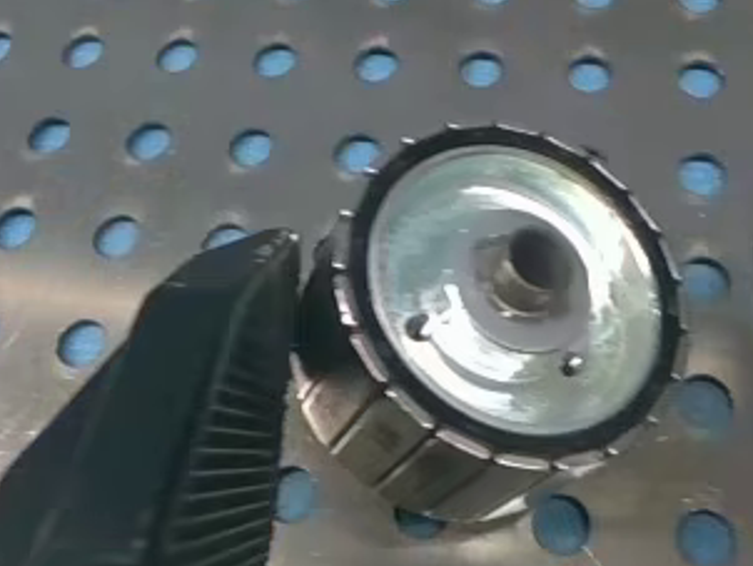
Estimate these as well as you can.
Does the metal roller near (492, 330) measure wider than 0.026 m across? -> Yes.
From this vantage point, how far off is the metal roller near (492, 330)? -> Around 4.0 in.
